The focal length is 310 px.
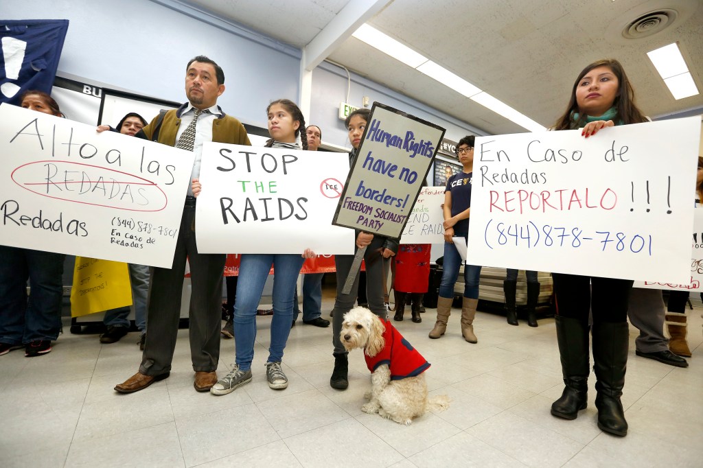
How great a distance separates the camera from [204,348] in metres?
1.52

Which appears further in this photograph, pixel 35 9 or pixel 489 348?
pixel 35 9

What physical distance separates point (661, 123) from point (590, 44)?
4.07 meters

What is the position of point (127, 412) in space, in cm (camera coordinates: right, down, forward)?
(-92, 73, 125)

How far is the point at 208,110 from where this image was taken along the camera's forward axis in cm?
157

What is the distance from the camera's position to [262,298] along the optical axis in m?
3.80

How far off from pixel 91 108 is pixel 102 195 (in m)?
2.31

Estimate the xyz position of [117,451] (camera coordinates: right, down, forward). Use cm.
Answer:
(-77, 72, 100)

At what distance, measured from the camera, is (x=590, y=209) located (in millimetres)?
1197

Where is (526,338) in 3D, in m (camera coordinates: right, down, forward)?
(1.55, 0.92, 2.69)

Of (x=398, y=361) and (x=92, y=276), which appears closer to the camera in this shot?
(x=398, y=361)

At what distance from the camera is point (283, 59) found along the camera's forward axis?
4.10 meters

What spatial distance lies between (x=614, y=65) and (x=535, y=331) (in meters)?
2.51

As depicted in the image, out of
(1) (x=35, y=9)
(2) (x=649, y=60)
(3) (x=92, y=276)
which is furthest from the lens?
(2) (x=649, y=60)

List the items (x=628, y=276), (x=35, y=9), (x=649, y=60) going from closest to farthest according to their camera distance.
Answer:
(x=628, y=276) → (x=35, y=9) → (x=649, y=60)

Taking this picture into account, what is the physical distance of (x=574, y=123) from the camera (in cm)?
133

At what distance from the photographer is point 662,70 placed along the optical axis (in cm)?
451

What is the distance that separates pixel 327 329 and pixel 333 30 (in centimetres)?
339

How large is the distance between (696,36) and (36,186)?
6.61 metres

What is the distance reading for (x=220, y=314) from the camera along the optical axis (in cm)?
157

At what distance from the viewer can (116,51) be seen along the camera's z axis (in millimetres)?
3098

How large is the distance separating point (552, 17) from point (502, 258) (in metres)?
3.84

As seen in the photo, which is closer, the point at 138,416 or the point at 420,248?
the point at 138,416
